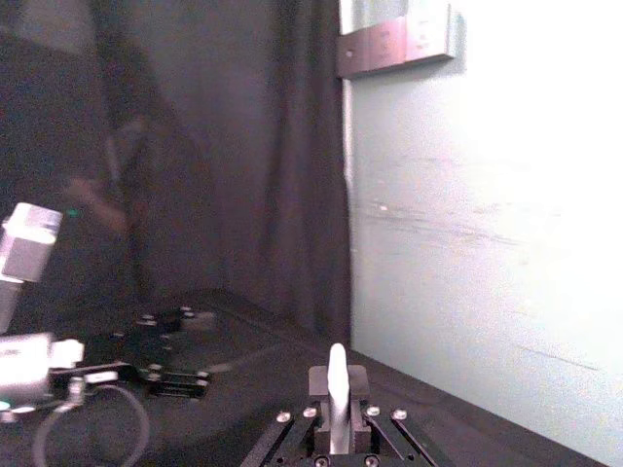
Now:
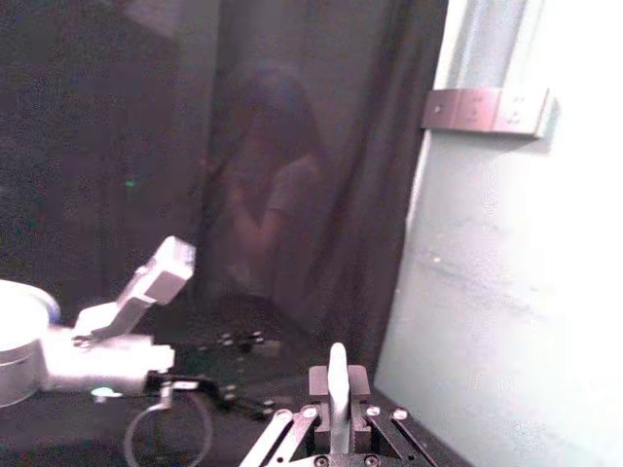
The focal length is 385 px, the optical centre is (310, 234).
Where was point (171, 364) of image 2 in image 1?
[80, 358]
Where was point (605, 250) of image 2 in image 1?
[536, 153]
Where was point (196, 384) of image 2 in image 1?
[114, 374]
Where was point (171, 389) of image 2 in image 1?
[83, 384]
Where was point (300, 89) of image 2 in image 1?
[202, 57]
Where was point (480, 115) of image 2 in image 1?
[391, 48]
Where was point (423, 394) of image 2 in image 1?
[400, 345]
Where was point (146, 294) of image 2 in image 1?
[7, 272]
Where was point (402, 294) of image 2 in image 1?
[359, 251]
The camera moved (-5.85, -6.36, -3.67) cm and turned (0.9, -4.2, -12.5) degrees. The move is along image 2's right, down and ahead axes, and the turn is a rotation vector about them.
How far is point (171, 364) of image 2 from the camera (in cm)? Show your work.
In image 1: (80, 358)
Lens distortion: small
Without the rotation = (80, 358) rotated by (-0.9, 4.2, 12.5) degrees = (95, 311)
Disparity in x = 95 - 171 = -76 px
Pixels from centre = 95 - 310 = -215 px
Depth = (focal length * move right - pixels from centre * move ahead) / disparity = (385 * (-5.85) - (-215) * (-3.67)) / (-76) = (-2252.25 - 789.05) / (-76) = -3041.3 / (-76) = 40.0 cm
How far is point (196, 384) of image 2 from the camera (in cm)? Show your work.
In image 1: (114, 374)
Lens distortion: small
Without the rotation = (114, 374) rotated by (-0.9, 4.2, 12.5) degrees = (122, 334)
Disparity in x = 122 - 196 = -74 px
Pixels from centre = 122 - 310 = -188 px
Depth = (focal length * move right - pixels from centre * move ahead) / disparity = (385 * (-5.85) - (-188) * (-3.67)) / (-74) = (-2252.25 - 689.96) / (-74) = -2942.21 / (-74) = 39.8 cm
